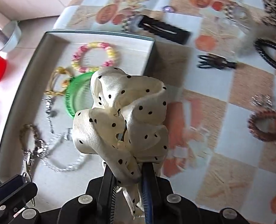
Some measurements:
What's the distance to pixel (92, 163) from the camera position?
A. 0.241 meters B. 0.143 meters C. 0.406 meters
A
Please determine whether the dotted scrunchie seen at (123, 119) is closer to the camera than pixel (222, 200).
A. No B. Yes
B
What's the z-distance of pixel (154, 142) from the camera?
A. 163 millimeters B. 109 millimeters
B
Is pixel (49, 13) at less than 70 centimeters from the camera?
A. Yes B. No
B
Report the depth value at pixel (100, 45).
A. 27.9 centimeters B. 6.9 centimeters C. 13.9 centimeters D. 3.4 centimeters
A
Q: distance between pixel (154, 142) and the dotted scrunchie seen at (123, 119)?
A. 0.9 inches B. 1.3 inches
A
